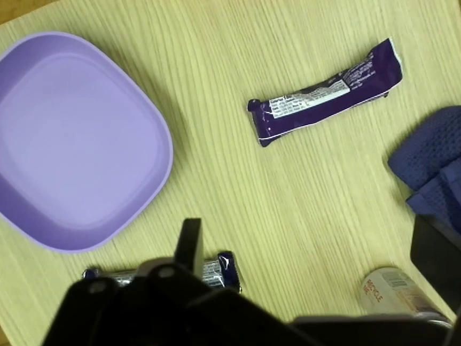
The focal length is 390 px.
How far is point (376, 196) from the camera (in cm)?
40.0
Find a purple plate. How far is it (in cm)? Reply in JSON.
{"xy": [63, 138], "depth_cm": 38.9}
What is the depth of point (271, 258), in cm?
41.5
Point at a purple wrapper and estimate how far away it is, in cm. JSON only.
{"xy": [288, 113], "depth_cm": 35.7}
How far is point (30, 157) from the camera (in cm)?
39.3
